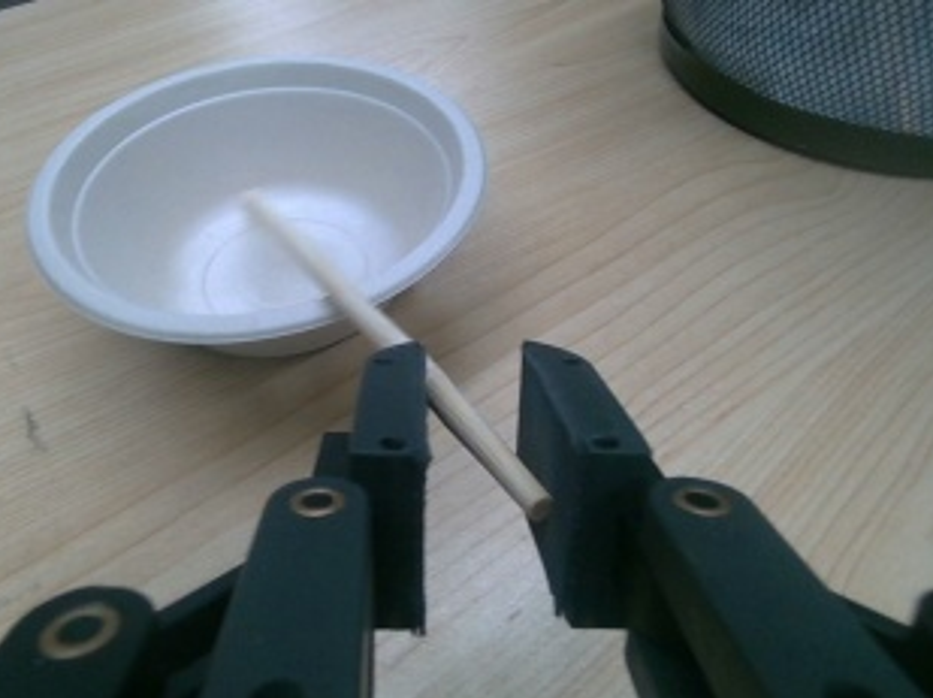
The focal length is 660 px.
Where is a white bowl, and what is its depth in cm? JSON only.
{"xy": [330, 134], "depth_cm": 22.3}
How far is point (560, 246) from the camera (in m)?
0.232
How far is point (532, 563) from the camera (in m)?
0.162
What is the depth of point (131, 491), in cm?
17.7
